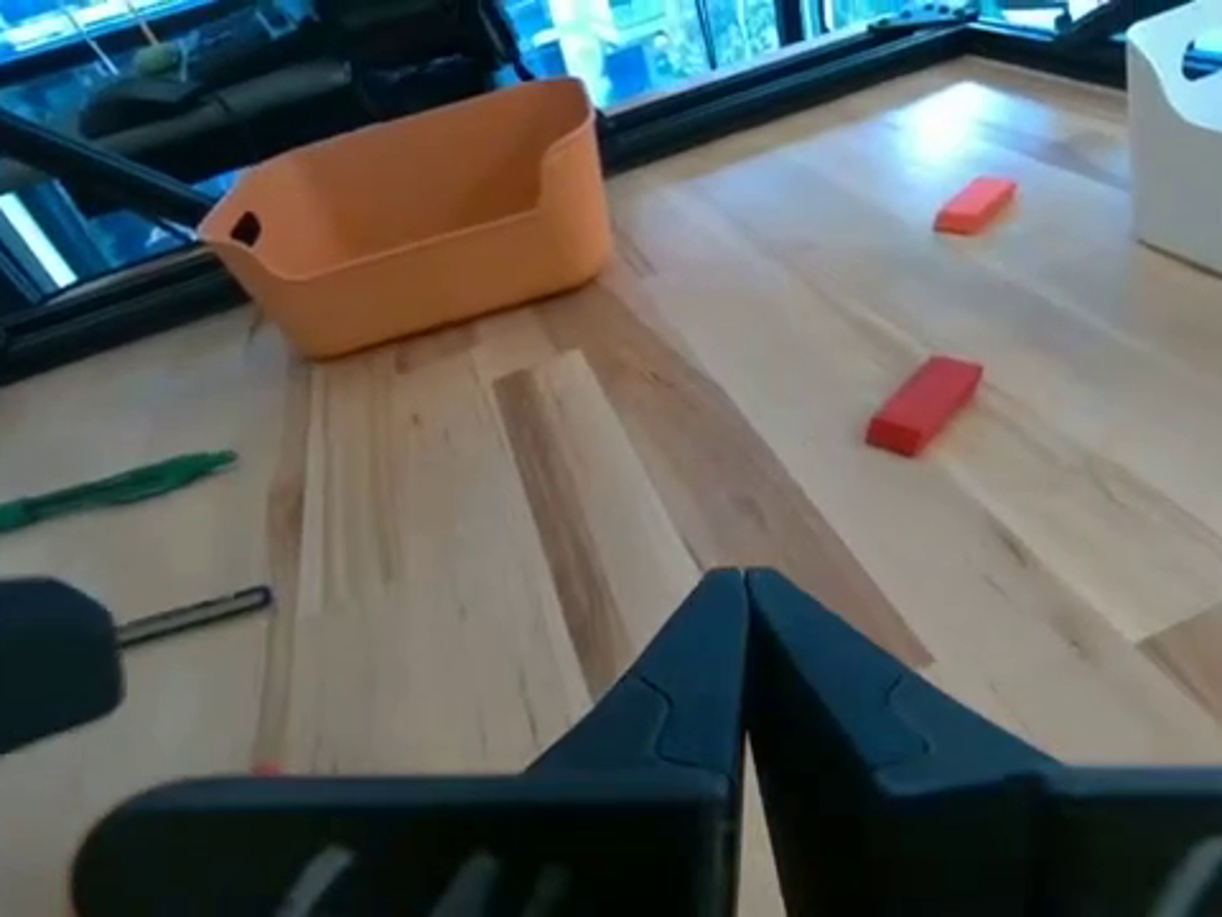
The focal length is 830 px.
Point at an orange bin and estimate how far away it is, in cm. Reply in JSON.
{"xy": [393, 263], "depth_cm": 40.4}
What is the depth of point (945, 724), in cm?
6.5
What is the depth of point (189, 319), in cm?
53.9
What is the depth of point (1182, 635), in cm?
20.5
